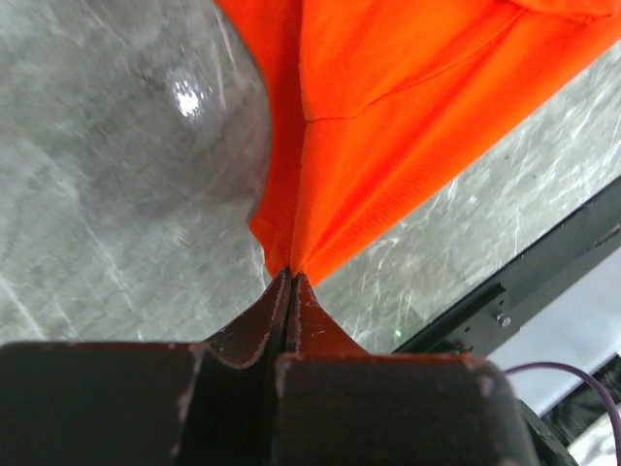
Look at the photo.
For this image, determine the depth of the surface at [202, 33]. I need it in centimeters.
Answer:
13.3 cm
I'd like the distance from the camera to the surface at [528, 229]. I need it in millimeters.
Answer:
317 mm
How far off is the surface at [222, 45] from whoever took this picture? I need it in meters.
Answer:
0.138 m
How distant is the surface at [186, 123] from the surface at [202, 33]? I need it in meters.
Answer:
0.033 m
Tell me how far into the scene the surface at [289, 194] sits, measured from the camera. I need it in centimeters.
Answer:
17.8 cm
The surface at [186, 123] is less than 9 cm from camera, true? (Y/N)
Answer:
N
